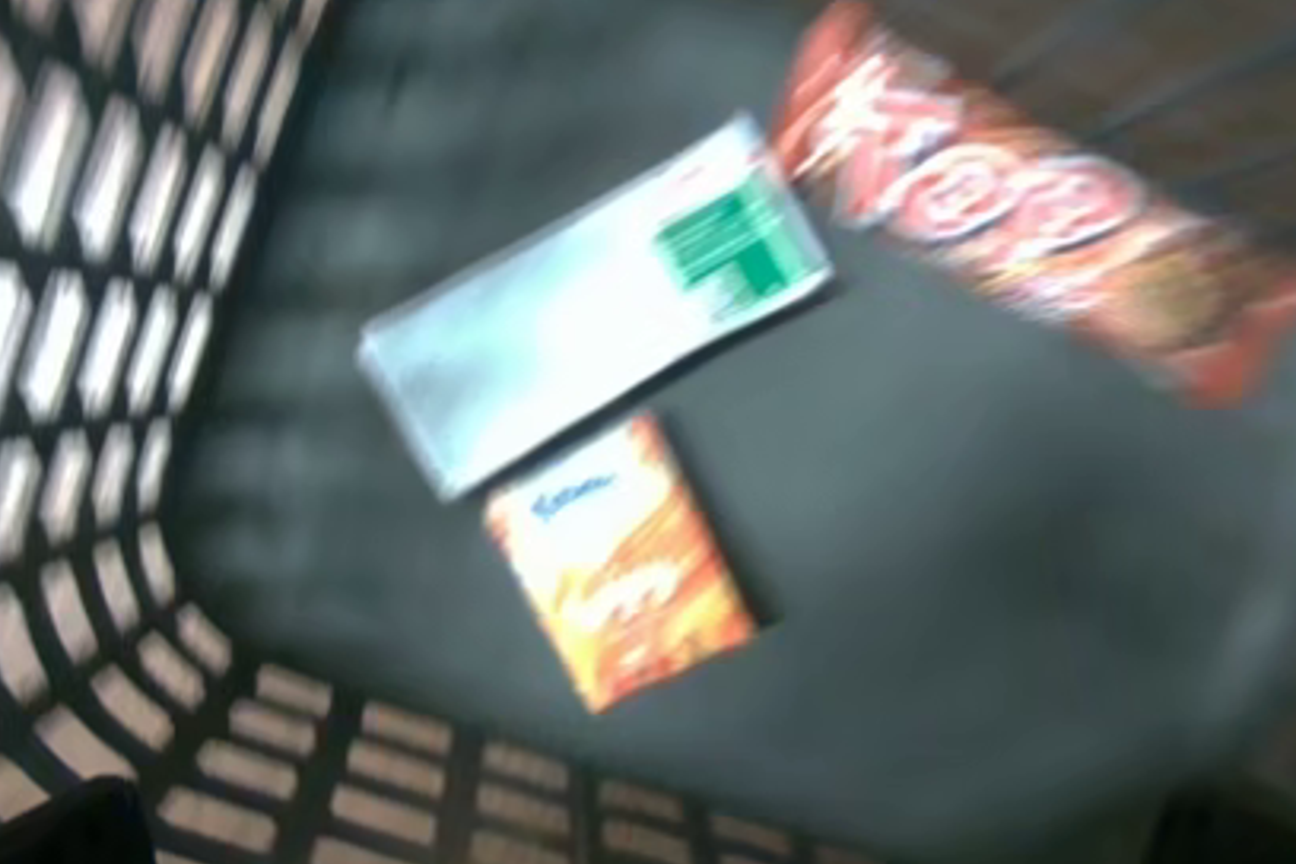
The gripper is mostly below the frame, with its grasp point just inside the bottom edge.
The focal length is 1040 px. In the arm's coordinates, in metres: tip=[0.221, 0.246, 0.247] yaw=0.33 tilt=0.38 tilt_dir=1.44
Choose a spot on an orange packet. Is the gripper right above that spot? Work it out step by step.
Orange packet: pixel (601, 532)
Where the gripper would land: (512, 503)
Error right in the picture ≈ 0.026 m
Error up in the picture ≈ -0.009 m
Picture right, in the arm's axes = (cos(yaw), sin(yaw)) = (cos(0.33), sin(0.33)) = (0.946, 0.324)
Picture up, in the arm's axes = (-sin(yaw), cos(yaw)) = (-0.324, 0.946)
Move = error right × picture right + error up × picture up = 0.026 × (0.946, 0.324) + (-0.009) × (-0.324, 0.946) = (0.028, 0.000) m
Target = tip + move = (0.221, 0.246) + (0.028, 0.000) = (0.249, 0.246) m
Distance to move = √(0.028² + 0.000²) = 0.028 m
Lined up (within 0.02 m)? 0.028 ≥ 0.02, so no
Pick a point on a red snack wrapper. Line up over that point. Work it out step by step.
Red snack wrapper: pixel (903, 144)
Where the gripper would land: (512, 503)
Error right in the picture ≈ 0.112 m
Error up in the picture ≈ 0.104 m
Picture right, in the arm's axes = (cos(yaw), sin(yaw)) = (cos(0.33), sin(0.33)) = (0.946, 0.324)
Picture up, in the arm's axes = (-sin(yaw), cos(yaw)) = (-0.324, 0.946)
Move = error right × picture right + error up × picture up = 0.112 × (0.946, 0.324) + 0.104 × (-0.324, 0.946) = (0.072, 0.135) m
Target = tip + move = (0.221, 0.246) + (0.072, 0.135) = (0.293, 0.381) m
Distance to move = √(0.072² + 0.135²) = 0.153 m
Lined up to begin with (within 0.02 m)? 0.153 ≥ 0.02, so no
